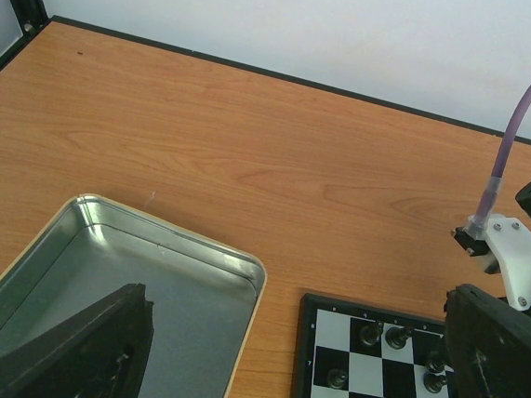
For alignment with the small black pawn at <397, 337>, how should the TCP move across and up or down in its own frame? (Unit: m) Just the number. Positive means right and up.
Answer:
(0.092, -0.203)
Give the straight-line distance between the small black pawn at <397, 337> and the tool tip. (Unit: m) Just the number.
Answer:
0.280
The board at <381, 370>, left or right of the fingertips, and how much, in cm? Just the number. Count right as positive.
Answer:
7.5
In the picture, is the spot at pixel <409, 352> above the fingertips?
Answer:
no
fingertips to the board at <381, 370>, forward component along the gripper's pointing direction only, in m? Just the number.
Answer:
0.150
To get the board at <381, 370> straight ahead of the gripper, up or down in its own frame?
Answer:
down
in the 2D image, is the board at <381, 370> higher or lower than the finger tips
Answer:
lower
